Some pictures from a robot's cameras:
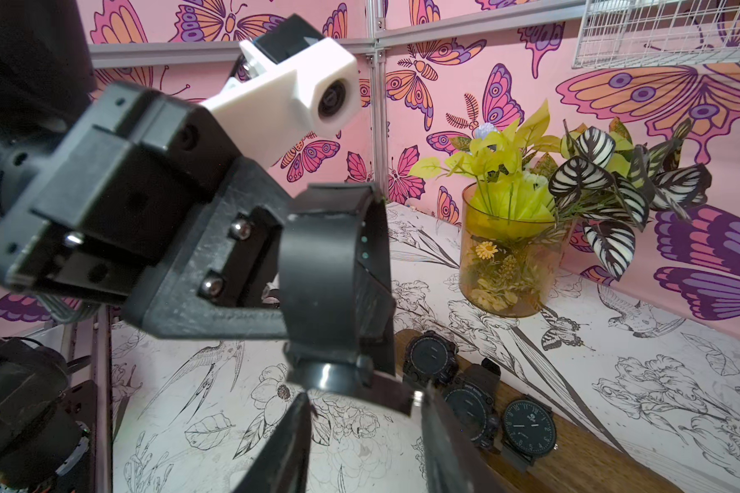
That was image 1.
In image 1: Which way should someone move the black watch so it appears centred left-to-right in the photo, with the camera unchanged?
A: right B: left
B

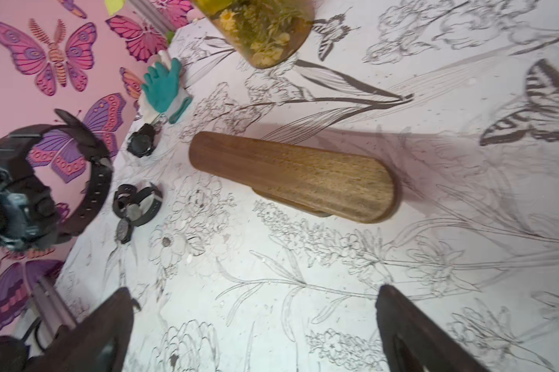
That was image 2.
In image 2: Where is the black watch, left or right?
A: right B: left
B

